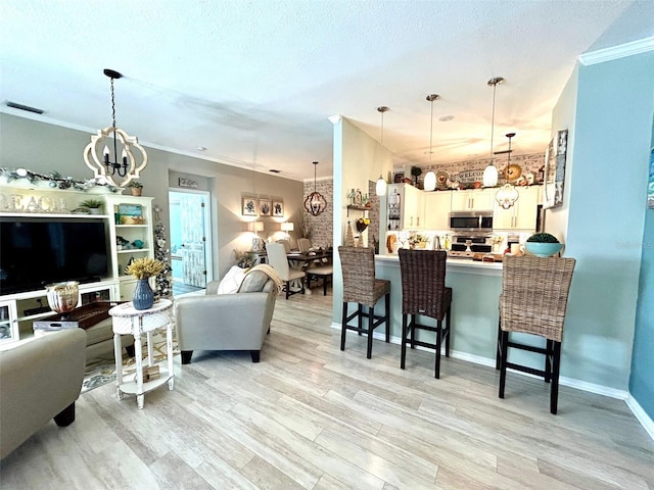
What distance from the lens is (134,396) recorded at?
7.23ft

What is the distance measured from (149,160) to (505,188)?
18.4 feet

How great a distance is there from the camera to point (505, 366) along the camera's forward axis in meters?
2.15

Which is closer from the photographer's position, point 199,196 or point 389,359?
point 389,359

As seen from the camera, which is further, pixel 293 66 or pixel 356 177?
pixel 356 177

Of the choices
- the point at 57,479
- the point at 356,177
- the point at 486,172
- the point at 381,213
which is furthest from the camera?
the point at 381,213

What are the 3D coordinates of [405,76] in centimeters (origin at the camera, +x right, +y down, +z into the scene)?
(72, -155, 249)

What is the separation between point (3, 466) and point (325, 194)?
23.0ft

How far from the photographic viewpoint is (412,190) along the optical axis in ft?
17.9

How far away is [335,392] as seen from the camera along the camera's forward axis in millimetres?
2281

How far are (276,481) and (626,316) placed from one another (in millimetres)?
2839

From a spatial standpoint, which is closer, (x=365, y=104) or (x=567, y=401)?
(x=567, y=401)

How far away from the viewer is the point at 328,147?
15.8 feet

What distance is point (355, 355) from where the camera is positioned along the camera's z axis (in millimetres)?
2930

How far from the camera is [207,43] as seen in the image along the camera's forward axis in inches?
80.4

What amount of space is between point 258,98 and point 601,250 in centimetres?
349

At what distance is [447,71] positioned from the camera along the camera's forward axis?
2426mm

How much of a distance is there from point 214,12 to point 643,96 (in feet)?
10.2

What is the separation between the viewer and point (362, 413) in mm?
2021

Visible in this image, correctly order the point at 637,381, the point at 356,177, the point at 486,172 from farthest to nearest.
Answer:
1. the point at 356,177
2. the point at 486,172
3. the point at 637,381

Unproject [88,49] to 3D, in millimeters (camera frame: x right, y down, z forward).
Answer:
(-1862, -1527, 2117)

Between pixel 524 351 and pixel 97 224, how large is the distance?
5281 millimetres

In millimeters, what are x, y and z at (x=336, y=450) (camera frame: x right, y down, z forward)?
(61, 1283, 1690)
